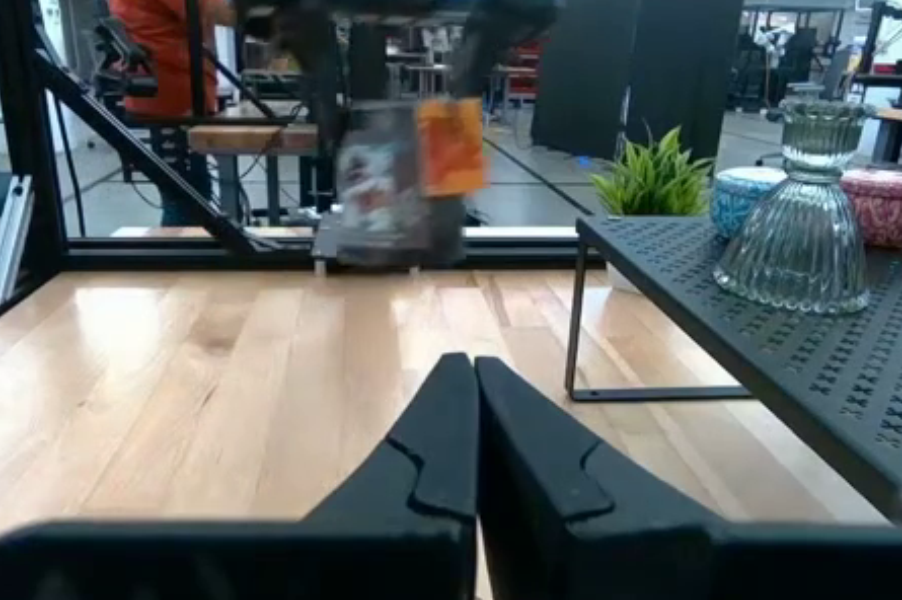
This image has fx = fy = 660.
The along-axis distance from the fingertips to the orange tag works out to 26 centimetres.
